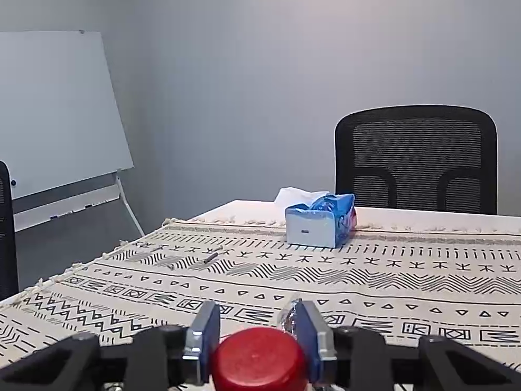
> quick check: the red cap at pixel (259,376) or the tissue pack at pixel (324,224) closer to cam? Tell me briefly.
Going with the red cap.
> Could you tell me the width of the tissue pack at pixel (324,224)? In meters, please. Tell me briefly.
0.098 metres wide.
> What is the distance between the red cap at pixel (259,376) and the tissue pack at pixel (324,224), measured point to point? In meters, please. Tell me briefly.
They're about 0.645 metres apart.
